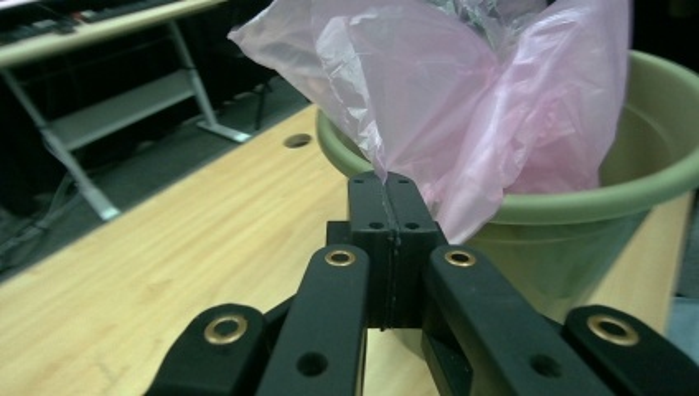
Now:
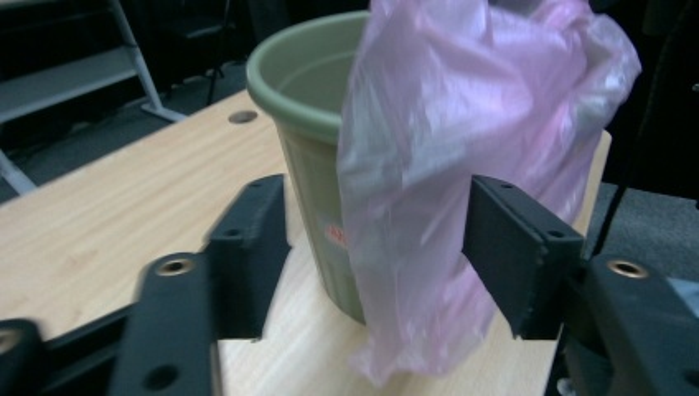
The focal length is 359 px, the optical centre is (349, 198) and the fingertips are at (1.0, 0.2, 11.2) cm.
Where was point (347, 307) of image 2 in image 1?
[414, 347]
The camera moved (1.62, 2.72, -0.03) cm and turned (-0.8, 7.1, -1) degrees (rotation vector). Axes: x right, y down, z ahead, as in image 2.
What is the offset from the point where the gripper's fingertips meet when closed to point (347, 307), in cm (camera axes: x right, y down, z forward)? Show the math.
Same point in image 1: (414, 347)
Lens distortion: small
Corrected for the turn = (414, 347) rotated by (0.8, -7.1, 1) degrees = (366, 340)
Parallax in y = 340 - 307 = 33 px
Pixels from centre = 340 - 198 = 142 px
Depth = (focal length * move down - pixels from centre * move ahead) / parallax = (359 * 2.72 - 142 * (-0.03)) / 33 = (976.48 - (-4.26)) / 33 = 980.74 / 33 = 29.7 cm
Right of the camera = (x - centre x) * depth / focal length = (347 - 349) * 29.7 / 359 = -0.2 cm
Down from the camera = (y - centre y) * depth / focal length = (307 - 198) * 29.7 / 359 = 9.0 cm
Offset = (right, down, depth) - fingertips = (-0.2, 9.0, 29.7) - (1.0, 0.2, 11.2) = (-1.2, 8.8, 18.5) cm
If I closed now, would that point be between the fingertips? no
